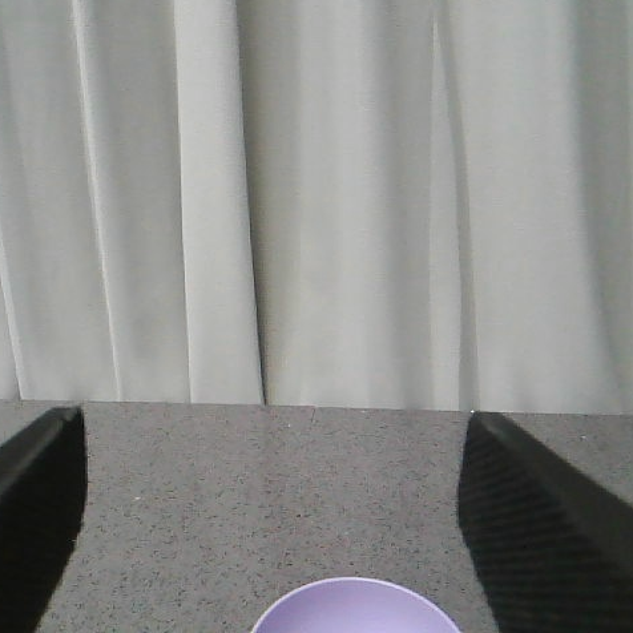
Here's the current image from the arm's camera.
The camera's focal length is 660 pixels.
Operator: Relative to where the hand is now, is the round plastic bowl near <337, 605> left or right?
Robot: right
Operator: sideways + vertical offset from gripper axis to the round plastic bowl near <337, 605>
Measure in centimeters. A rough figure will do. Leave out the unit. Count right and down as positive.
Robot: 4, 29
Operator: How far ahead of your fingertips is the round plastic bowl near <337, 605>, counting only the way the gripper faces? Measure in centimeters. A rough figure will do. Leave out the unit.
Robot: 24
